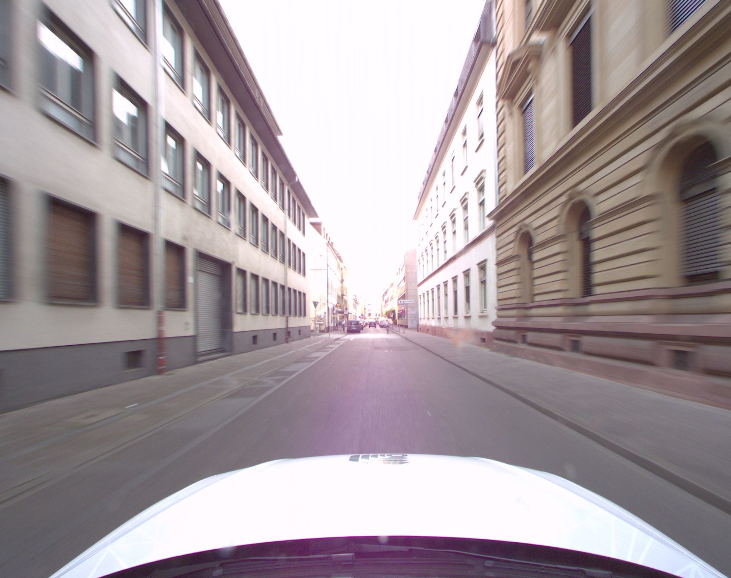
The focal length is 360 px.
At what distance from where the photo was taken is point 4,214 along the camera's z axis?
6294mm

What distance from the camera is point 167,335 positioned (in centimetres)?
1051

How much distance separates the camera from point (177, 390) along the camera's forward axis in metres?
8.24

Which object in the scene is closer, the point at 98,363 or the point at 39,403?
the point at 39,403

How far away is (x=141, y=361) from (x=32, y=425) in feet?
13.8

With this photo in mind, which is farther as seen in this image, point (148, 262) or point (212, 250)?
point (212, 250)

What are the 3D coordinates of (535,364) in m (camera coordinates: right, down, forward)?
(5.13, 2.25, 10.48)

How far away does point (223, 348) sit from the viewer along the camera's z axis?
15091 millimetres

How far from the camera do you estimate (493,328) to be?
53.9 ft

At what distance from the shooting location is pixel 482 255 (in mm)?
18150

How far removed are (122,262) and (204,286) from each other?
4.65 metres

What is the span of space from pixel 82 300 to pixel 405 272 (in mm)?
56408

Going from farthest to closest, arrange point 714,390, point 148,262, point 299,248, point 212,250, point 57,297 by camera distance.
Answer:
1. point 299,248
2. point 212,250
3. point 148,262
4. point 57,297
5. point 714,390

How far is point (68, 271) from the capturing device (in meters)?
7.45

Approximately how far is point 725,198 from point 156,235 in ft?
40.4

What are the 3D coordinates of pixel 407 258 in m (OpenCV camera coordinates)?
(7.45, -5.02, 62.71)

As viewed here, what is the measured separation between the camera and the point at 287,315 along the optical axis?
24.6 metres

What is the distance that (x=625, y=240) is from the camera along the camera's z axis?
25.2ft

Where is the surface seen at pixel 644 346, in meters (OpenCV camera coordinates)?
(5.41, 1.11, 6.75)

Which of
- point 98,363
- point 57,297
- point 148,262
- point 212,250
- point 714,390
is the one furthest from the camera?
point 212,250

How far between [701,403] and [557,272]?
5.72m

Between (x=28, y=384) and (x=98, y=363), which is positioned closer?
(x=28, y=384)

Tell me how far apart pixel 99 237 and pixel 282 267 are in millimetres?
15994
